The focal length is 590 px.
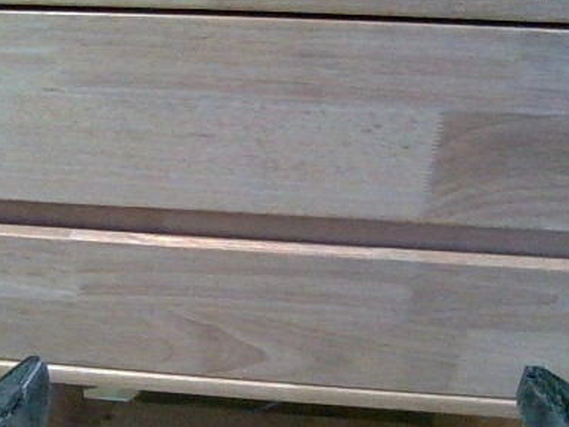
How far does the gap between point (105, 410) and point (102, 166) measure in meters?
0.582

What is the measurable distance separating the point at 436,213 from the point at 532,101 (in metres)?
0.089

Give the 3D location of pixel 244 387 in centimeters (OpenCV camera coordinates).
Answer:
(-3.3, 14.6, 48.4)

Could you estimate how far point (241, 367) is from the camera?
1.557 feet

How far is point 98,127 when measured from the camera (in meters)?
0.380

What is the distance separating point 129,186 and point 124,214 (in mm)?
30

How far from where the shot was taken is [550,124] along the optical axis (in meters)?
0.379

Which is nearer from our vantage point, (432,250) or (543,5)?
(543,5)

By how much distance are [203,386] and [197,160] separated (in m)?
0.202

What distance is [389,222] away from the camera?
1.384 feet

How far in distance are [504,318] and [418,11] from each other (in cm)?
23.4

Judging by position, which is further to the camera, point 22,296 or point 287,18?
point 22,296

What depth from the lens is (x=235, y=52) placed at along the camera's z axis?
358mm

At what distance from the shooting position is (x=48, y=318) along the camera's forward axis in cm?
45.5

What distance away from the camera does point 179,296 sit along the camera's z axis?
442mm

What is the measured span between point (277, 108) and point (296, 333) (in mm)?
180

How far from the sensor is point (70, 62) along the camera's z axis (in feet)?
1.182

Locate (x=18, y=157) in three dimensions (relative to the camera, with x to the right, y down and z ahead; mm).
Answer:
(-181, -39, 391)

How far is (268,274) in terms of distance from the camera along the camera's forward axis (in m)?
0.432

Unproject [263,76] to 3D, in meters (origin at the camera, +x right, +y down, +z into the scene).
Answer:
(-0.013, -0.083, 0.365)

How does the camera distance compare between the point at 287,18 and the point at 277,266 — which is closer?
the point at 287,18
